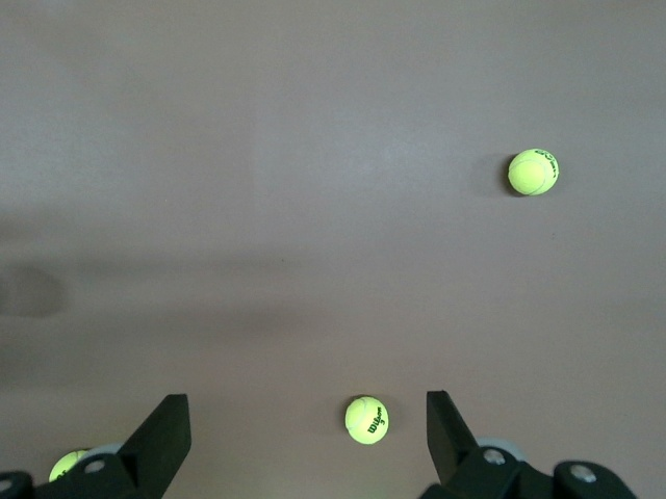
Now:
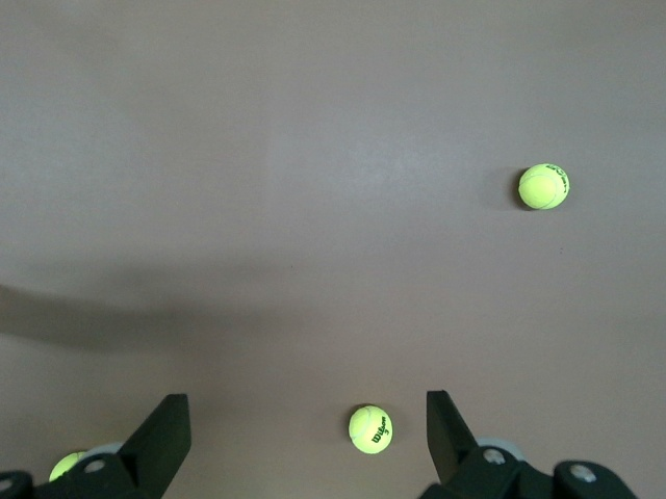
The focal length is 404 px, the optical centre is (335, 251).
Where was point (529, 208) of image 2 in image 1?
[519, 194]
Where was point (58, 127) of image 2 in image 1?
[43, 127]
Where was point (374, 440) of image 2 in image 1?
[370, 430]
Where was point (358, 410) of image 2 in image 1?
[354, 401]
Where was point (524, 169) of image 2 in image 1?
[514, 155]
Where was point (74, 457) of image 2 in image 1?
[73, 457]
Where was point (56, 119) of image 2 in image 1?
[41, 119]
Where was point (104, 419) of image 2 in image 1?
[102, 418]
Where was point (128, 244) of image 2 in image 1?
[118, 243]
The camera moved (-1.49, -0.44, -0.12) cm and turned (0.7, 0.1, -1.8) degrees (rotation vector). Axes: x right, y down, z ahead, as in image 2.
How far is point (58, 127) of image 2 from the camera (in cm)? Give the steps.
In image 1: (43, 127)
Lens distortion: small
Without the rotation = (43, 127) rotated by (-0.7, -0.1, 1.8) degrees = (47, 123)
Parallax in x = 47 - 58 = -11 px
Pixels from centre = 47 - 335 = -288 px
Depth = (focal length * move right - pixels from centre * move ahead) / parallax = (404 * (-1.49) - (-288) * (-0.12)) / (-11) = (-601.96 - 34.56) / (-11) = -636.52 / (-11) = 57.9 cm
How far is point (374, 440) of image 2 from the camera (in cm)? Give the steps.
In image 1: (370, 430)
Lens distortion: small
Without the rotation = (370, 430) rotated by (-0.7, -0.1, 1.8) degrees = (364, 437)
Parallax in x = 364 - 374 = -10 px
Pixels from centre = 364 - 335 = 29 px
Depth = (focal length * move right - pixels from centre * move ahead) / parallax = (404 * (-1.49) - 29 * (-0.12)) / (-10) = (-601.96 - (-3.48)) / (-10) = -598.48 / (-10) = 59.8 cm
